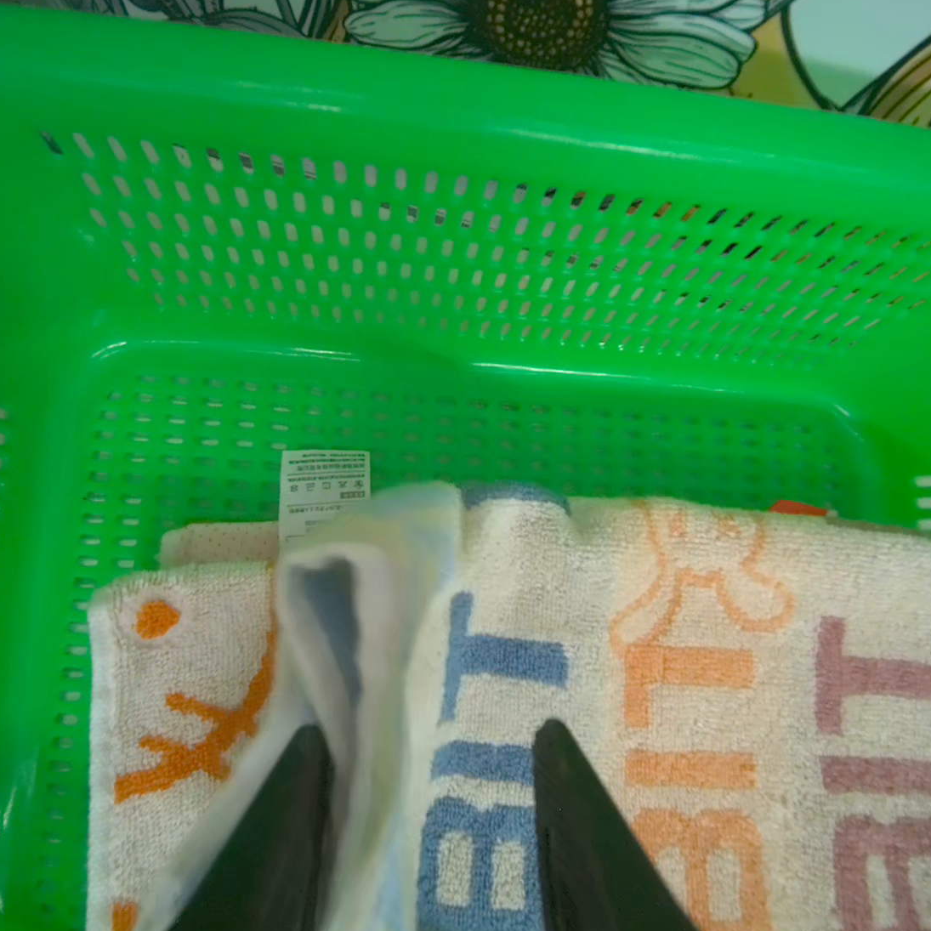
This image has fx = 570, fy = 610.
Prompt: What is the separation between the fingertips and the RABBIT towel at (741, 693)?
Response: approx 12.4 centimeters

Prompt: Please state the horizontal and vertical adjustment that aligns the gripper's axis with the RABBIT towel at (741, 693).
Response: right 9.4 centimeters, then down 5.5 centimeters

